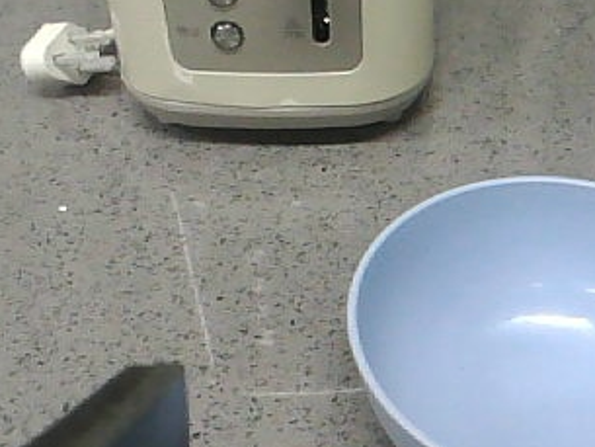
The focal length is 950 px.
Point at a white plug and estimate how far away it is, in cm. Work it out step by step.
Position in the image: (63, 55)
Edge pixels: (68, 22), (68, 82)
Span in pixels = 82 - 22 = 60 px
Actual span: about 3.0 cm
Distance = focal length * actual span / span in pixels = 950 * 3.0 / 60 = 47.5 cm
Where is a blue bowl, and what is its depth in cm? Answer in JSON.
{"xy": [519, 305], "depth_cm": 35.8}
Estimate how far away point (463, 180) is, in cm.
43.9
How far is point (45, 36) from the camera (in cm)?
47.4
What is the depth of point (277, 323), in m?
0.37
